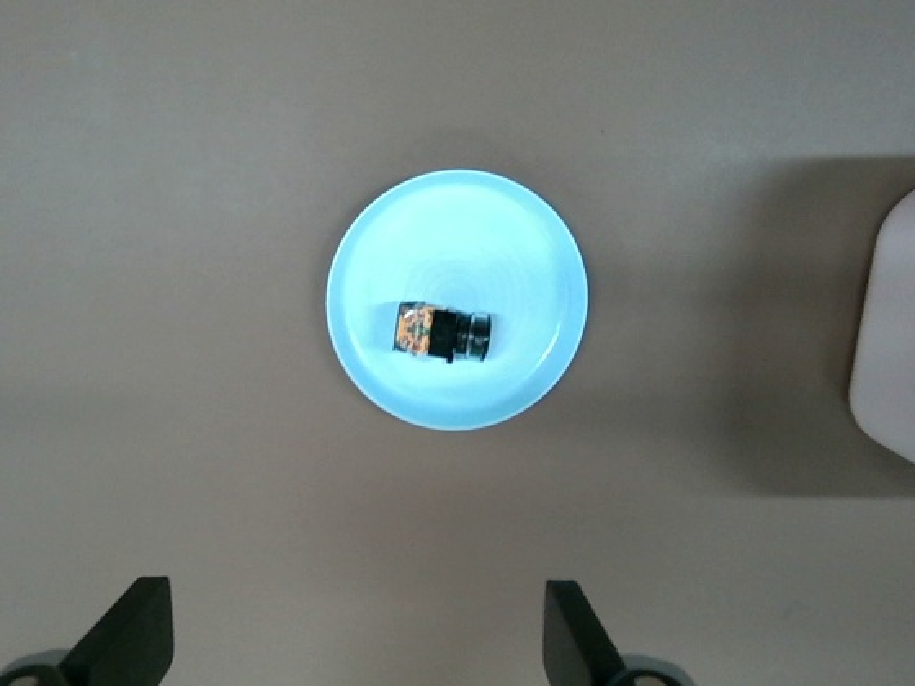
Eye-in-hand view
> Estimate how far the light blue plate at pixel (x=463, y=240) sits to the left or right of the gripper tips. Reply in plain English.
Measured sideways from the fingers, the position of the light blue plate at pixel (x=463, y=240) is 5.7 centimeters right.
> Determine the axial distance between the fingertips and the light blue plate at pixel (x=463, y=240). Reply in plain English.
Along where the gripper points, the separation between its tips and the light blue plate at pixel (x=463, y=240) is 30.2 centimeters.
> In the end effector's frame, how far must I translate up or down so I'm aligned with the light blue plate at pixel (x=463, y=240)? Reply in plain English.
The gripper's vertical error to the light blue plate at pixel (x=463, y=240), expressed in its own frame, is 13.2 centimeters up.
